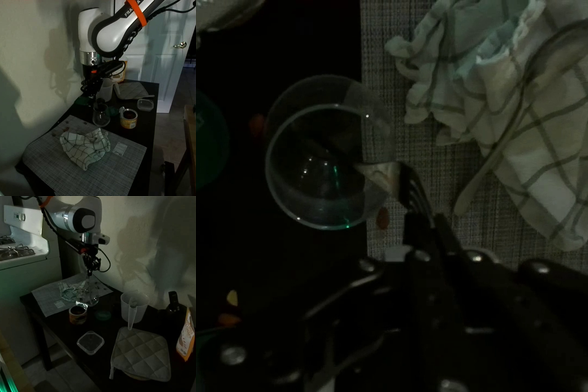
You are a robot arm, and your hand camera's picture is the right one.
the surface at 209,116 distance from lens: 29 cm
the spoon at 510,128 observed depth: 30 cm
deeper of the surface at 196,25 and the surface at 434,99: the surface at 434,99
